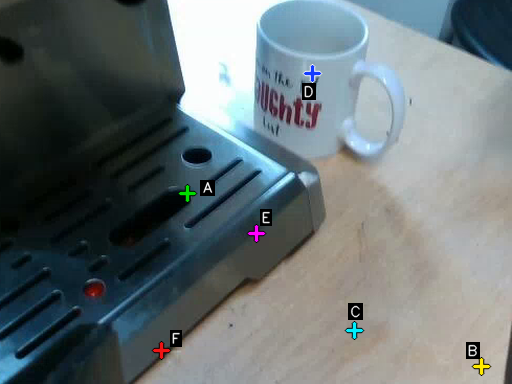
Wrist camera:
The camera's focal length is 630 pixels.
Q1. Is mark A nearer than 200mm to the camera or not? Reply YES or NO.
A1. NO

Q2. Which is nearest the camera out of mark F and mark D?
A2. mark F

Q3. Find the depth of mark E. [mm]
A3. 369

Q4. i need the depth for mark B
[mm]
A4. 366

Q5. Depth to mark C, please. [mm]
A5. 382

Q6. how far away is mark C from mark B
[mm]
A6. 77

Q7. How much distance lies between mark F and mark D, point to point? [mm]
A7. 210

